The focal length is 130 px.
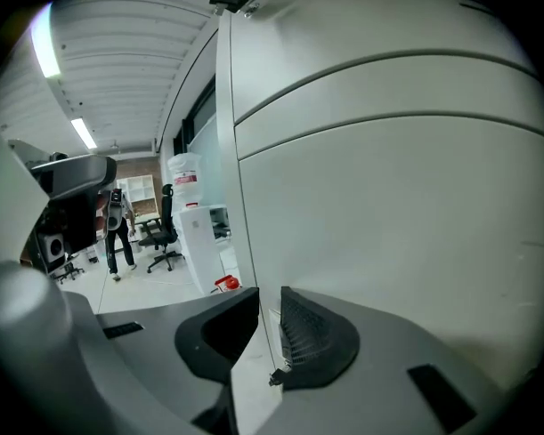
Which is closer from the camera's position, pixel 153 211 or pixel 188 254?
pixel 188 254

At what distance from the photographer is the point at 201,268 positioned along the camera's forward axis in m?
1.10

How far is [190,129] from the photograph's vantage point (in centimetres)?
210.9

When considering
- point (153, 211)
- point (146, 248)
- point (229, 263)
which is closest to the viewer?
point (229, 263)

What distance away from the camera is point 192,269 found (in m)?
1.10

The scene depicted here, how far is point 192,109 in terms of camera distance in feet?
5.91

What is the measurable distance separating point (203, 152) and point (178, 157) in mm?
962

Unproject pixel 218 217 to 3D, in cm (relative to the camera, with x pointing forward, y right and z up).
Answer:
(226.7, -94.0, 0.3)

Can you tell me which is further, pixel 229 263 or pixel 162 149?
pixel 162 149

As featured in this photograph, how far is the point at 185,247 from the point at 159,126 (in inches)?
126.17

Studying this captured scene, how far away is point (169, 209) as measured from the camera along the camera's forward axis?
1.73m

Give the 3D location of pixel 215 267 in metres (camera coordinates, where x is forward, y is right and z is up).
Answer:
(1.206, -0.547, -0.486)

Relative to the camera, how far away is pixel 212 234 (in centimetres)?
119.0

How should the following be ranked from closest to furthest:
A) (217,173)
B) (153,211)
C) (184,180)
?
1. (184,180)
2. (217,173)
3. (153,211)

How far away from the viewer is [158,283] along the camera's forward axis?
1.32 m

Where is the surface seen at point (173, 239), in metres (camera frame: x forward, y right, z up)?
(1.750, -1.501, -0.331)

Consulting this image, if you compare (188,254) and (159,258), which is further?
(159,258)

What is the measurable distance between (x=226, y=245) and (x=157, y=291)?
106.9 cm

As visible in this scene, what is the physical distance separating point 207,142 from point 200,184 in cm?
90.9

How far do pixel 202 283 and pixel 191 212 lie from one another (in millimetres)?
672

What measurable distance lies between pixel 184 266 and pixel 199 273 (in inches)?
37.34

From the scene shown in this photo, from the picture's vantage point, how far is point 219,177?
5.250ft

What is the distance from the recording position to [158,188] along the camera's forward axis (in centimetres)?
308.5
